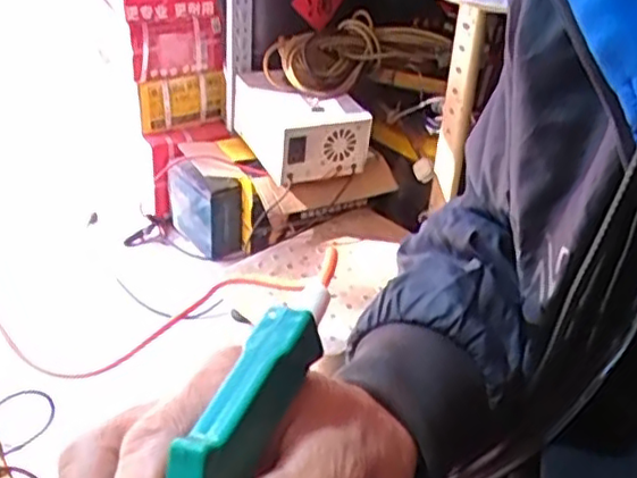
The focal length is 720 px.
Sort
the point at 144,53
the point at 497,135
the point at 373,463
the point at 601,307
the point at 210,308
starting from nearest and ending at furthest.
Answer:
the point at 373,463 < the point at 601,307 < the point at 497,135 < the point at 210,308 < the point at 144,53

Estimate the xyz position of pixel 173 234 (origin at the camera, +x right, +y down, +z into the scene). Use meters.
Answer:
(-0.320, -0.010, 1.595)

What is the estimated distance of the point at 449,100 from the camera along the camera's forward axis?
1.355m

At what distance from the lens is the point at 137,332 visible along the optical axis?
207.3 centimetres

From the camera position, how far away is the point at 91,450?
224mm

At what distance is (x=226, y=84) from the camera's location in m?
1.625

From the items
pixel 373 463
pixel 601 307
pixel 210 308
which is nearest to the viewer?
pixel 373 463

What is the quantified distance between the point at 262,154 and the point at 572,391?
1.163 meters

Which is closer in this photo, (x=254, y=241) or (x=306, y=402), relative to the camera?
(x=306, y=402)

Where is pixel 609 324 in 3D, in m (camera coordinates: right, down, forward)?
(0.122, 0.036, 0.303)

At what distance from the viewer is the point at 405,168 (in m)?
1.583

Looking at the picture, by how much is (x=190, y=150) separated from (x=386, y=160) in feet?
1.365

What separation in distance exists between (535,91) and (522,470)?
0.198 meters

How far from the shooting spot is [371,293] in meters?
1.366

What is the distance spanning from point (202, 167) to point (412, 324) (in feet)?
3.845

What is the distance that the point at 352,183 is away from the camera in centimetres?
149.9

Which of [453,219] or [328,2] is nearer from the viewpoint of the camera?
[453,219]

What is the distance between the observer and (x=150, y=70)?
152.7 cm

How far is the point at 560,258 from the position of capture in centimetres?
30.2

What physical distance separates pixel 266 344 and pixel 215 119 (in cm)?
146.5

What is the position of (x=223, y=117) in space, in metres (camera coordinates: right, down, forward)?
(-0.219, -0.278, 1.661)

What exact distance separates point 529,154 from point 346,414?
0.454 ft

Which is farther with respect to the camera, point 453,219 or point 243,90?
point 243,90
